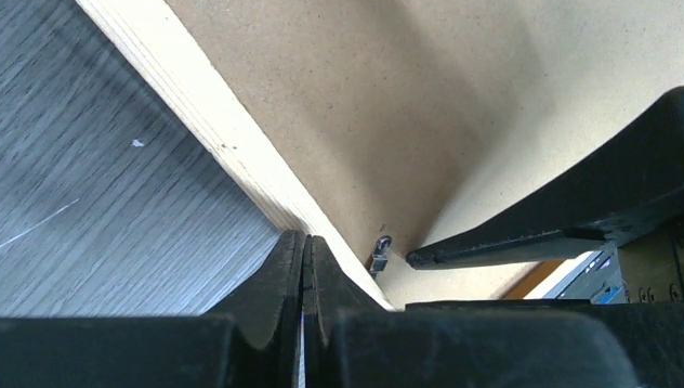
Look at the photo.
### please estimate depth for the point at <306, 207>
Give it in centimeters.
14.7 centimeters

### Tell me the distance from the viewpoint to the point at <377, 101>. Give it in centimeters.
15.4 centimeters

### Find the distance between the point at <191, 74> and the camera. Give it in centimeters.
11.0 centimeters

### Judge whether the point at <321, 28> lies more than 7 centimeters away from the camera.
yes

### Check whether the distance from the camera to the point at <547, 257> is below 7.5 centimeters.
no

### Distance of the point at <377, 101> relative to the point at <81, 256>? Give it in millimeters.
104 millimeters

